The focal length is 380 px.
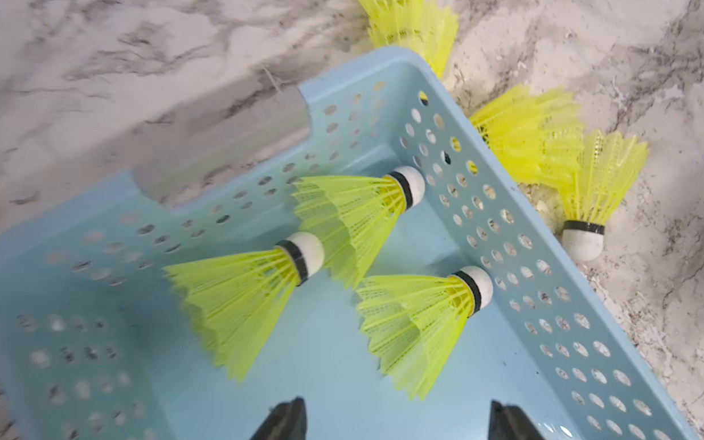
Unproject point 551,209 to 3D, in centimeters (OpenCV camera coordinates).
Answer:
(14.8, -0.7, 26.7)

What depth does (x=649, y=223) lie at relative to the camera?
0.271m

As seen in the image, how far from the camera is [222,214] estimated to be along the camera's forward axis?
209mm

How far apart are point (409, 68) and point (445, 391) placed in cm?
17.6

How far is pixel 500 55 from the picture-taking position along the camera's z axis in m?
0.300

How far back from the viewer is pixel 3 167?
252 millimetres

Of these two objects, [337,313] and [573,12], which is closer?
[337,313]

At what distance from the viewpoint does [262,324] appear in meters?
0.208

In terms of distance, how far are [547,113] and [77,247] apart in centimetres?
25.4

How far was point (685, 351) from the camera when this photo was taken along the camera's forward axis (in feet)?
0.814

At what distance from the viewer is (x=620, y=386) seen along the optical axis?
0.177 m

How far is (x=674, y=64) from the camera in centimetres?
31.2

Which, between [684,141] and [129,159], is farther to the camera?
[684,141]

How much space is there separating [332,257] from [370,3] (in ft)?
0.562

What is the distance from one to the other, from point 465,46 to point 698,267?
0.789 ft

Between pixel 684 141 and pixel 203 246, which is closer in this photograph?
pixel 203 246

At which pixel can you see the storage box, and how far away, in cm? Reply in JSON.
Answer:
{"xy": [78, 374], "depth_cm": 17.9}

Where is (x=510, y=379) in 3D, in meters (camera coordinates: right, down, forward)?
(0.100, 0.093, 0.235)
